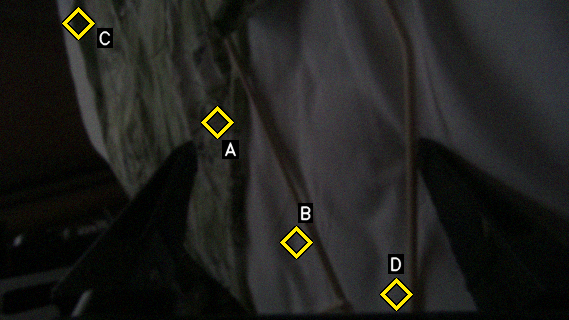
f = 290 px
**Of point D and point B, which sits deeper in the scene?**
point B

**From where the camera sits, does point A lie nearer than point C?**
yep

